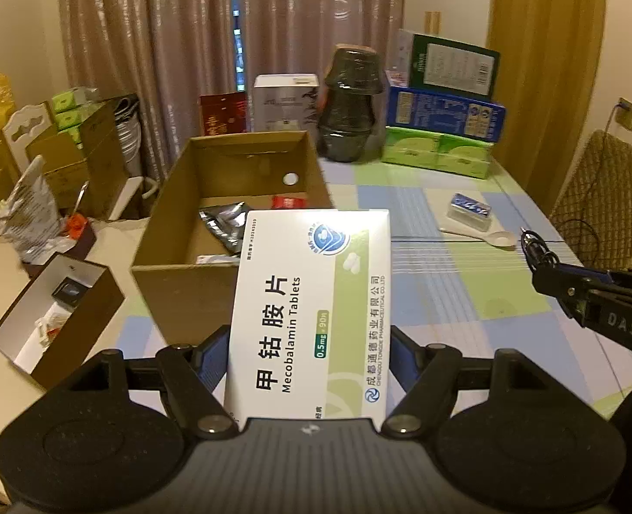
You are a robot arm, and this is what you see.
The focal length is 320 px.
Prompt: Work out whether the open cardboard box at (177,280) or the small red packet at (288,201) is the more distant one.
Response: The small red packet.

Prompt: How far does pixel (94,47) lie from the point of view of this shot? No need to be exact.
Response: 119 cm.

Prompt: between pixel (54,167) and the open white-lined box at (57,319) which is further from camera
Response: Pixel (54,167).

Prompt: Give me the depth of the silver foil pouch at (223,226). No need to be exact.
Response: 49 cm.

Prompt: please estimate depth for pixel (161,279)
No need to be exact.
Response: 29 cm.

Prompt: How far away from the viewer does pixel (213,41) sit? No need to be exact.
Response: 129 cm.

